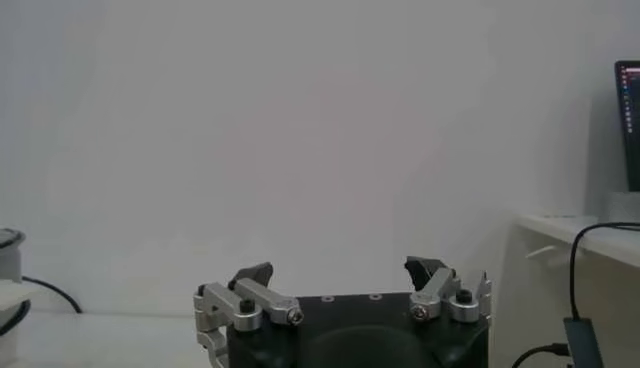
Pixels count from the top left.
What distance separates pixel (387, 211) from the camera? Use meters.

0.613

Measure pixel (50, 227) to pixel (216, 178), straight line. Use meters.

0.349

pixel (64, 257) further than 0.4 m from cam

Yep

